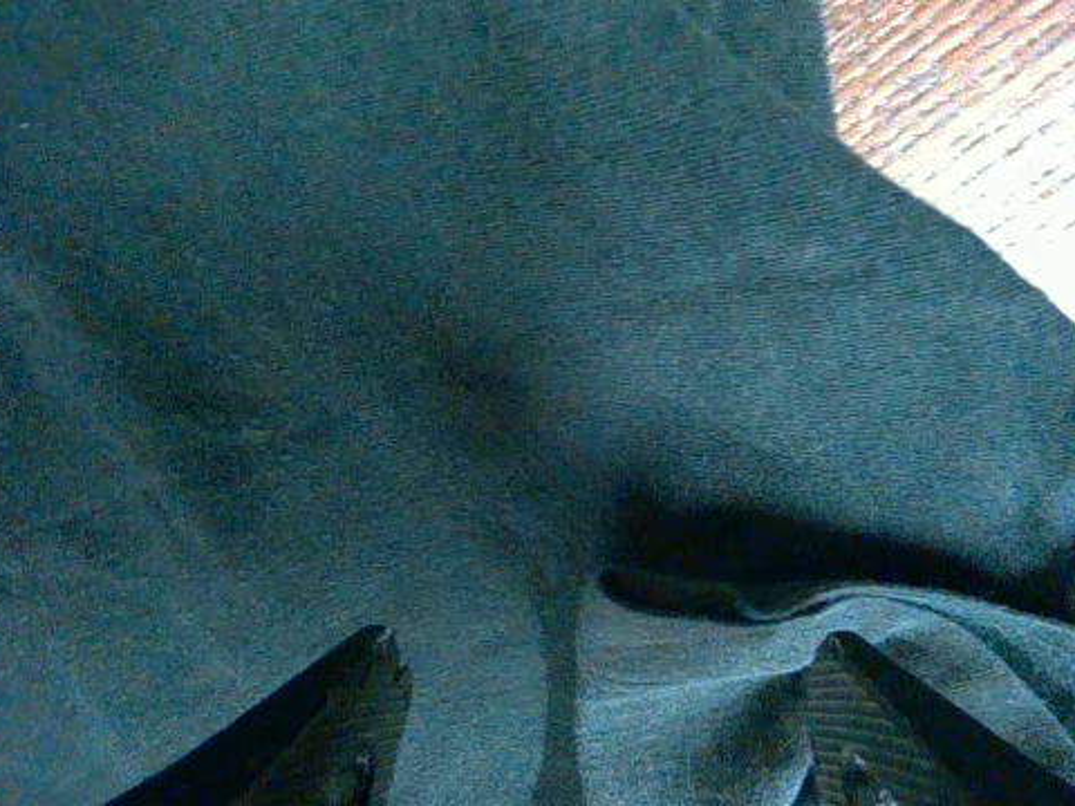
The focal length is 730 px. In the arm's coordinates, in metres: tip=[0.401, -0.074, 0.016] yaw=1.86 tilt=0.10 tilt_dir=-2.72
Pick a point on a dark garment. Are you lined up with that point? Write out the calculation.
Dark garment: at (428, 303)
Where the gripper would land: (606, 575)
Error right in the picture ≈ -0.026 m
Error up in the picture ≈ 0.043 m
Picture right, in the arm's axes = (cos(yaw), sin(yaw)) = (cos(1.86), sin(1.86)) = (-0.285, 0.958)
Picture up, in the arm's axes = (-sin(yaw), cos(yaw)) = (-0.958, -0.285)
Move = error right × picture right + error up × picture up = -0.026 × (-0.285, 0.958) + 0.043 × (-0.958, -0.285) = (-0.034, -0.037) m
New position = tip + move = (0.401, -0.074) + (-0.034, -0.037) = (0.367, -0.111) m
Distance to move = √((-0.034)² + (-0.037)²) = 0.050 m
Lined up (within 0.02 m)? 0.050 ≥ 0.02, so no
